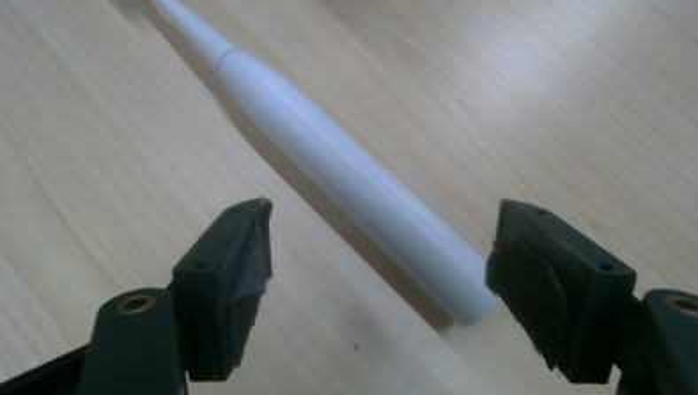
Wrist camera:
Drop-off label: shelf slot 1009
Need depth of the spot at <342, 167> from the camera. Measure in m. Return JSON.
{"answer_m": 0.157}
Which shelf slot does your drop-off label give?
Slot 1009
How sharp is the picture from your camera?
The picture is a little soft and grainy, but the main shapes are clear.
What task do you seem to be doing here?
Grasping a white tapered stick-like object
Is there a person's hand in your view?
No, there is no person's hand in view.
